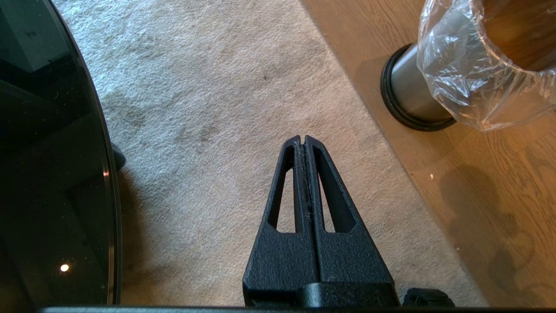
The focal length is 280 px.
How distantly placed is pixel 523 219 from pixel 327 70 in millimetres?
613

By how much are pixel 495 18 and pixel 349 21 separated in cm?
33.1

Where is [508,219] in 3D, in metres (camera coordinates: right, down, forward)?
(0.566, 0.140, 0.698)

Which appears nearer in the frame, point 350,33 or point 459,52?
point 459,52

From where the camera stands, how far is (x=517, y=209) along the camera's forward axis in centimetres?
70.2

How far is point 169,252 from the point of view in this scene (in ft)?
2.148

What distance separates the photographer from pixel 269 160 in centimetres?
69.1

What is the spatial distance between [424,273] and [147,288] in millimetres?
647

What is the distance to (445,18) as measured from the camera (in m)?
0.440

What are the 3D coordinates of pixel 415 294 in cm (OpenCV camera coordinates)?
(29.4, 28.4, 61.2)

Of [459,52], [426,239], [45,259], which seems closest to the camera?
[45,259]

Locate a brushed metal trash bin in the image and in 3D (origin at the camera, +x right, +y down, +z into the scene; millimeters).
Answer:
(412,93), at (303, -159, 645)

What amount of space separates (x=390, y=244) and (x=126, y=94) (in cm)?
74.4

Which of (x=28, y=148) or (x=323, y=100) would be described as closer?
(x=28, y=148)

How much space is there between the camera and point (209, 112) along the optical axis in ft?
2.303

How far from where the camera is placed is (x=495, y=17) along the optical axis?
529 millimetres

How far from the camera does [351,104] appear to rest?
71.9 centimetres

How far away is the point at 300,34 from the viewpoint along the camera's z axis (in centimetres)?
74.0
